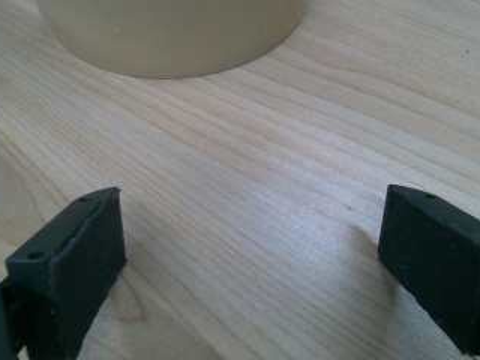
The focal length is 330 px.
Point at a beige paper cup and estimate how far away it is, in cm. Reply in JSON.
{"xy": [159, 39], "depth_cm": 11.9}
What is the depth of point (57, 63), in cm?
14.0
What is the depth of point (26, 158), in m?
0.117
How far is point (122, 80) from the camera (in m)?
0.135
